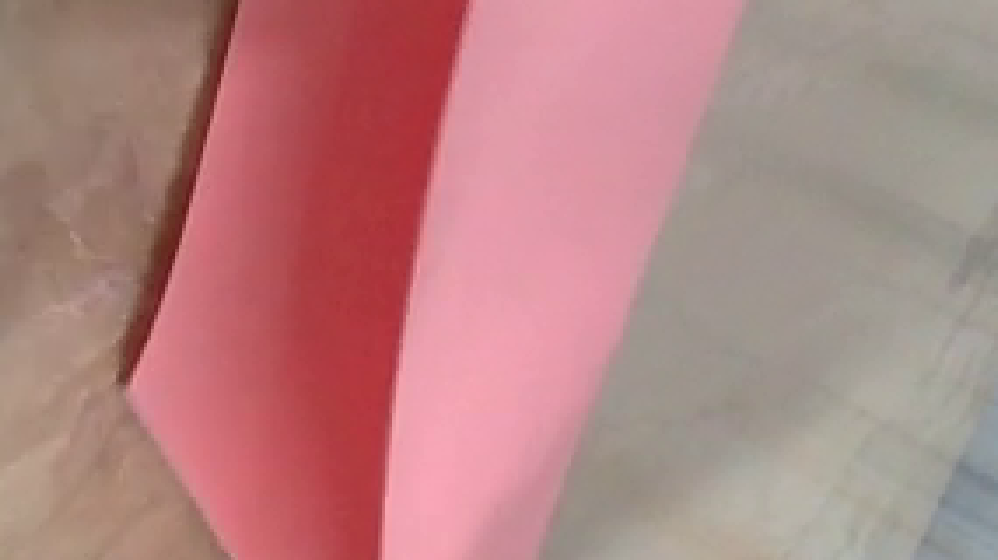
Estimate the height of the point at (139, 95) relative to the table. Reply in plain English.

The point at (139, 95) is 0 millimeters above the table.

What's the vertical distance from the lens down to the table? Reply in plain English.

The lens's height over the table is 75 millimeters.

